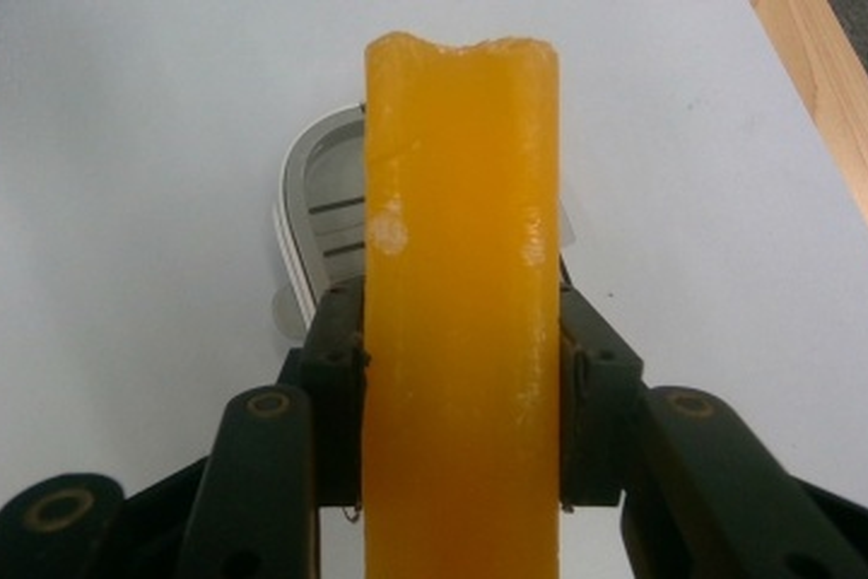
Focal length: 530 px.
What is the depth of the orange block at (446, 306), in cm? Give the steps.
Physical span ≈ 3.0 cm
Opposite edges: (366, 306), (559, 307)
Apparent span = sqrt((559 - 366)^2 + (307 - 306)^2) = 193 px
Distance from the camera = focal length * physical span / apparent span = 530 * 3.0 / 193 = 8.2 cm
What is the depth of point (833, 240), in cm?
23.8
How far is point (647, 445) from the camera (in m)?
0.067
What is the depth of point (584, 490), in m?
0.080
